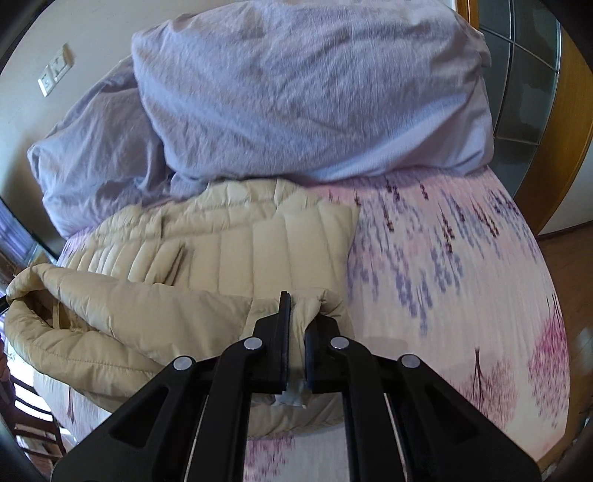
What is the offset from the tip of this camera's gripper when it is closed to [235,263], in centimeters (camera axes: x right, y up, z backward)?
(-7.2, 1.1, -12.9)

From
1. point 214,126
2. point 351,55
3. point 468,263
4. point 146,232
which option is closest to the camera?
point 351,55

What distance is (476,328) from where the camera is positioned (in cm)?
19.1

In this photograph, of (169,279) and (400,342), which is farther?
(169,279)

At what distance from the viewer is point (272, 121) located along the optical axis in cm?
27.0

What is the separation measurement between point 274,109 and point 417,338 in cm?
32.3

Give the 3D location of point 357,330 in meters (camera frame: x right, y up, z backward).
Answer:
(0.065, -0.095, -0.226)

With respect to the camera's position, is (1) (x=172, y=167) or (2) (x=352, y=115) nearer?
(2) (x=352, y=115)

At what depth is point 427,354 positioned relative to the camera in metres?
0.193

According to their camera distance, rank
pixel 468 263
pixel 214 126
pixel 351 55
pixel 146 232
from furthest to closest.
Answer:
pixel 146 232 > pixel 214 126 > pixel 468 263 > pixel 351 55

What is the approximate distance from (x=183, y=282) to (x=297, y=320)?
0.706 feet

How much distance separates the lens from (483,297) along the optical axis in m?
0.209

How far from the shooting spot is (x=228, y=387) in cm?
5.4

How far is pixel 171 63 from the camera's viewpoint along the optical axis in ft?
0.718

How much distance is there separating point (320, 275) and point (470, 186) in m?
0.329

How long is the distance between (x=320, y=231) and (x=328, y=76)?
0.194 metres

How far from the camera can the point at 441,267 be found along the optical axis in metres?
0.245

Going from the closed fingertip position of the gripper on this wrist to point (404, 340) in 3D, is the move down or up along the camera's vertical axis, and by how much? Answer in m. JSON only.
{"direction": "down", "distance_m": 0.069}

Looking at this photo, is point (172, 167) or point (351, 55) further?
point (172, 167)

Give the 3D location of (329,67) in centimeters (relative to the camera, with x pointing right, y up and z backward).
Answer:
(4.1, 21.3, -21.6)

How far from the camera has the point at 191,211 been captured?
0.335m

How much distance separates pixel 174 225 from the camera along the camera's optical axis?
329 mm

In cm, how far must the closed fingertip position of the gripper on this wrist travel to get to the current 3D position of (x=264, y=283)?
10.7

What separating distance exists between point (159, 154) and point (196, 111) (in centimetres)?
14.7

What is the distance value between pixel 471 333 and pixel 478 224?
172mm

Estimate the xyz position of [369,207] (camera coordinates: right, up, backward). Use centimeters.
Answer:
(10.7, 5.0, -32.0)

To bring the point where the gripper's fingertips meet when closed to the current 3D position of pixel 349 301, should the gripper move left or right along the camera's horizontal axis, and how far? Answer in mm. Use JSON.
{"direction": "right", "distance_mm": 59}
